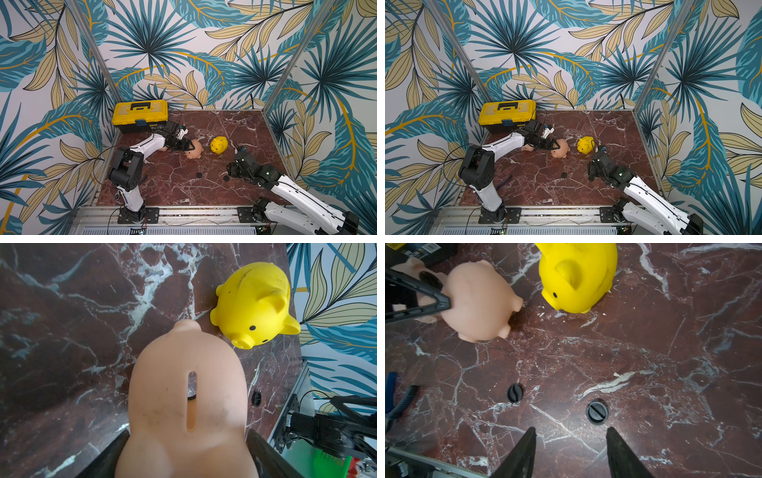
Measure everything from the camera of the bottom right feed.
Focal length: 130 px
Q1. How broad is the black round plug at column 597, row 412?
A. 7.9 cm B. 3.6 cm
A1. B. 3.6 cm

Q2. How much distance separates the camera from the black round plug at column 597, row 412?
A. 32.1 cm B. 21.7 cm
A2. B. 21.7 cm

